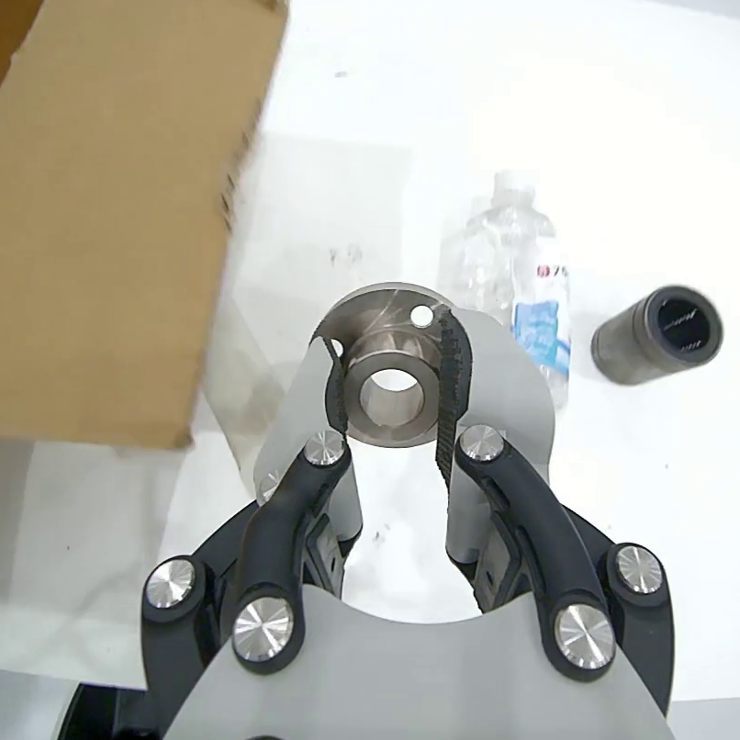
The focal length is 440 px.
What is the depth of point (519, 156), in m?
0.359
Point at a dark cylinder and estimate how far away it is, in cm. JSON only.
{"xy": [684, 340], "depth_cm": 27.2}
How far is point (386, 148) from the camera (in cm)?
35.1
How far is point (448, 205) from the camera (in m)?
0.341
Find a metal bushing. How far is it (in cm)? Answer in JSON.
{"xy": [375, 326], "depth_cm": 11.6}
